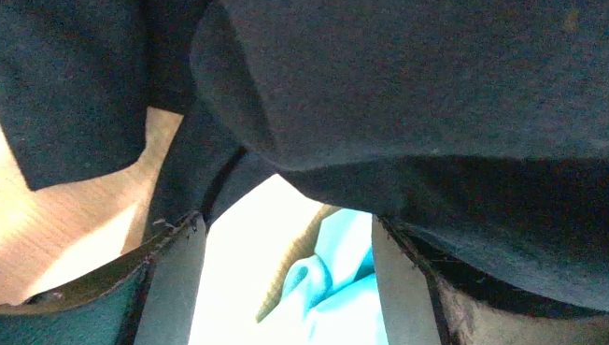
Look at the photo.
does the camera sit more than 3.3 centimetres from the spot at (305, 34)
yes
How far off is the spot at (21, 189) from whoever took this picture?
around 13.3 centimetres
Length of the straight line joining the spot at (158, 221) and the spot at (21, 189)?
around 4.7 centimetres
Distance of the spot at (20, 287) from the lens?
around 13.7 centimetres
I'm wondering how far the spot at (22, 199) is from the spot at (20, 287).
around 3.2 centimetres
